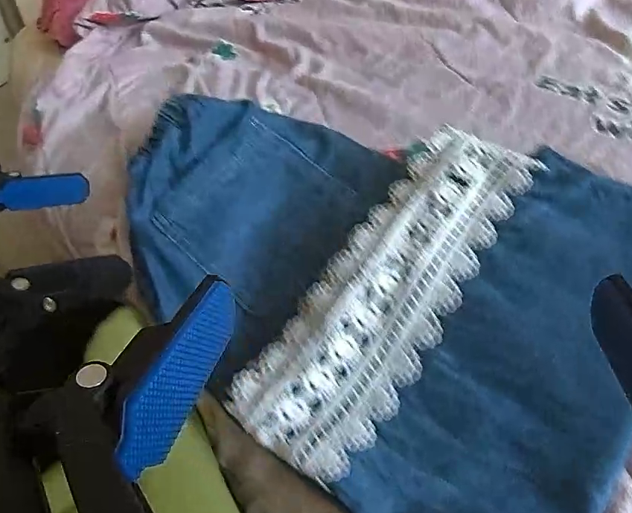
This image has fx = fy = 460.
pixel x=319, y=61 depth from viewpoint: 0.414 metres
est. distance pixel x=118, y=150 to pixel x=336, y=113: 0.210 metres
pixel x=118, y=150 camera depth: 0.398 metres
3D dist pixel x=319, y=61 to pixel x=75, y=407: 0.405 metres
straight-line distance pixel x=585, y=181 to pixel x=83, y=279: 0.248 metres
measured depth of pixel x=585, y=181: 0.216 metres
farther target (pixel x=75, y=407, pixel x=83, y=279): pixel x=83, y=279
